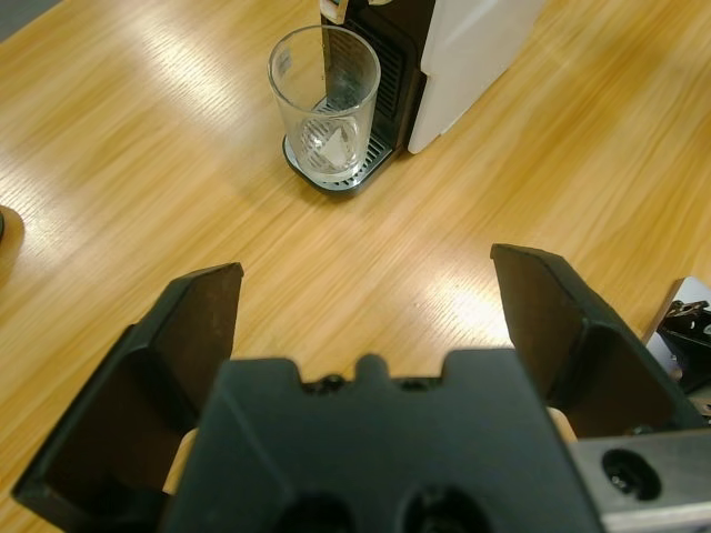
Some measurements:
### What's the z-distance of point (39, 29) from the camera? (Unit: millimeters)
Roughly 335 millimeters from the viewpoint.

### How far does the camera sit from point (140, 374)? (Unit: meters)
Point (140, 374) sits about 0.076 meters away.

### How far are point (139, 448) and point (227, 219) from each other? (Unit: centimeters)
I'd say 25.5 centimeters.

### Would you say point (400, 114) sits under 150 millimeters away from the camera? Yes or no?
no

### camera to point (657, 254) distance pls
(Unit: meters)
Somewhere near 0.320 meters.

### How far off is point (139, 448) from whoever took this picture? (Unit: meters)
About 0.074 meters from the camera.

